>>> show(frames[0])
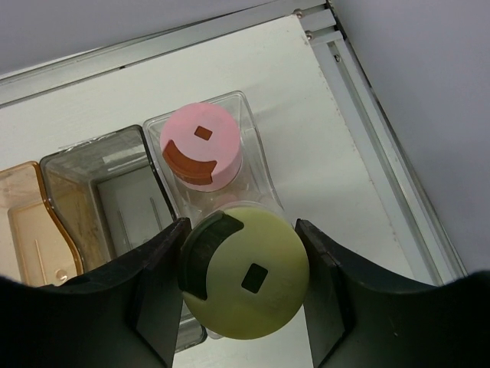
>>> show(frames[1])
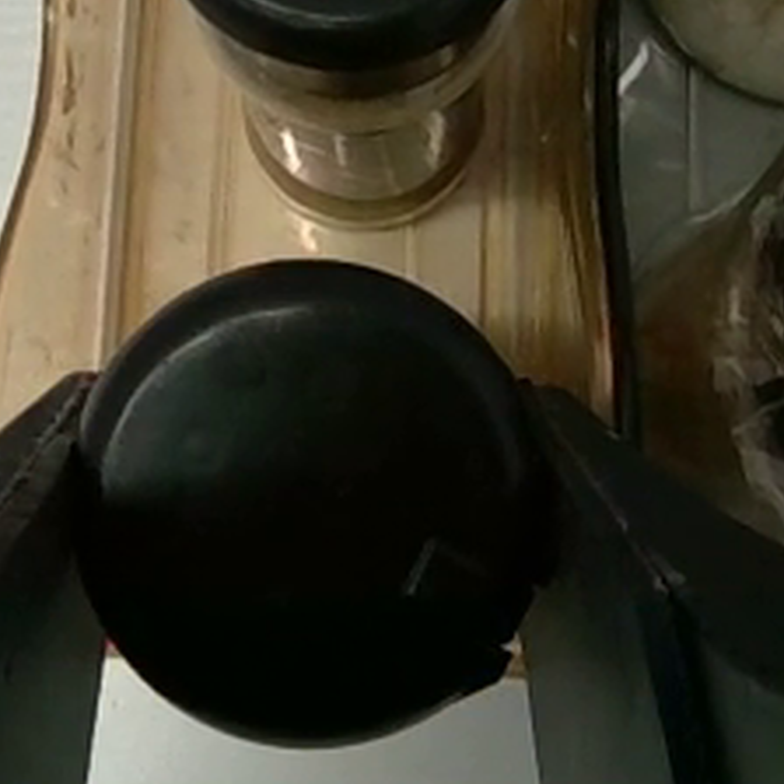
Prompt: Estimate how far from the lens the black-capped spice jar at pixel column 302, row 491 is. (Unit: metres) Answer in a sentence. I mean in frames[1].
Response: I'd estimate 0.119m.

